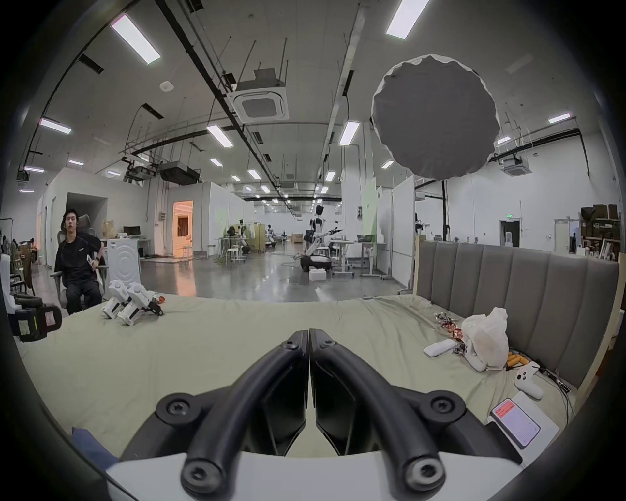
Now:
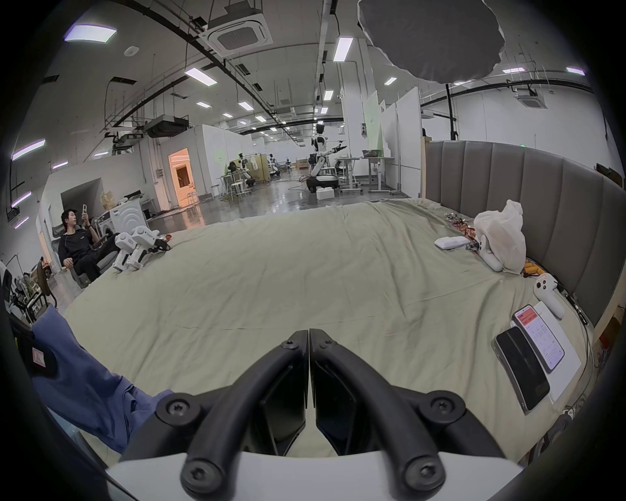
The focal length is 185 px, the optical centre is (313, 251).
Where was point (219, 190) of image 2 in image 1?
[215, 251]
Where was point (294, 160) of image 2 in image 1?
[290, 234]
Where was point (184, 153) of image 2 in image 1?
[189, 204]
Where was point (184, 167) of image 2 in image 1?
[185, 218]
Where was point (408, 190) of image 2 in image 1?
[398, 276]
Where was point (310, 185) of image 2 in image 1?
[304, 263]
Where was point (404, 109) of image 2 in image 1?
[400, 197]
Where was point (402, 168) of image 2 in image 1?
[393, 254]
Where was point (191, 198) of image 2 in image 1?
[186, 250]
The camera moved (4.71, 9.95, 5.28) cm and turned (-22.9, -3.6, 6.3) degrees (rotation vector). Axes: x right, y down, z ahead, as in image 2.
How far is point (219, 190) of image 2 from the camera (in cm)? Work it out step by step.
In image 1: (215, 251)
Lens distortion: too large to triangulate
Depth ≈ 600.7 cm
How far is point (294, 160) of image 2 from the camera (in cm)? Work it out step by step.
In image 1: (290, 234)
Lens distortion: too large to triangulate
Depth ≈ 633.9 cm
